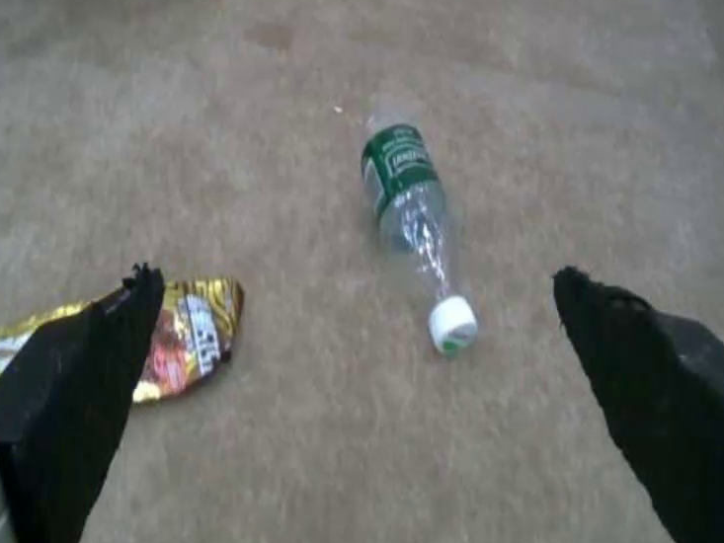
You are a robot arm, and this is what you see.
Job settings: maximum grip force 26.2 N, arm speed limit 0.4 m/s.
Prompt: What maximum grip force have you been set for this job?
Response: The maximum grip force is set to 26.2 N.

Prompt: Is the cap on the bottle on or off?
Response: The bottle's white cap is on.

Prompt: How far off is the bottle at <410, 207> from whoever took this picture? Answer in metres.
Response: Estimated at 0.373 m.

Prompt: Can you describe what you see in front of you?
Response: I see a brownish-grey carpet-like surface with a clear plastic bottle lying on it, which has a green label and a white cap. To the left is a shiny gold, red and white packet, partly covered by one of my black gripper fingers. My other finger is at the right edge of the view.

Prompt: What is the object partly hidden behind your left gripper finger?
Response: It is a shiny, colourful snack packet, mostly gold with red and white parts.

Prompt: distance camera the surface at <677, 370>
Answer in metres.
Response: It's about 0.090 m away.

